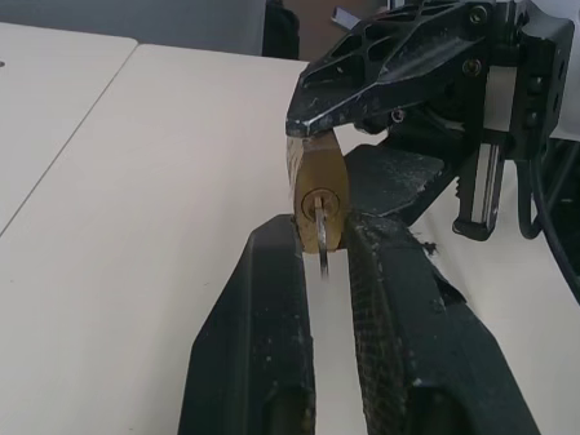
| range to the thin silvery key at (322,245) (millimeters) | 111 |
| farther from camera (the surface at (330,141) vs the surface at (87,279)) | surface at (87,279) |
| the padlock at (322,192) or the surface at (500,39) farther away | surface at (500,39) |
